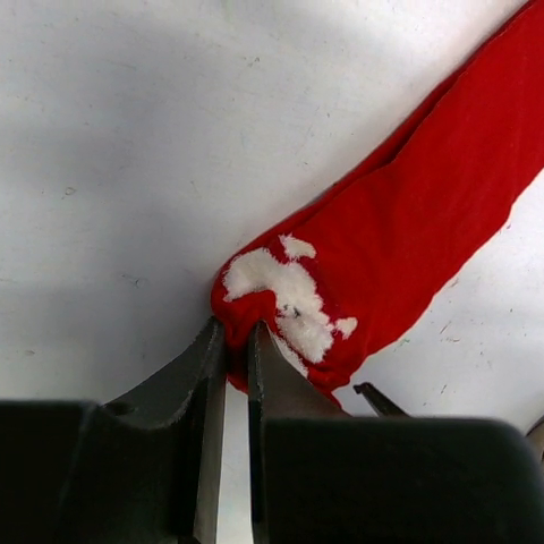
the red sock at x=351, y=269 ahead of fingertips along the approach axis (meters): 0.026
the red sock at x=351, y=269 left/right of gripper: right
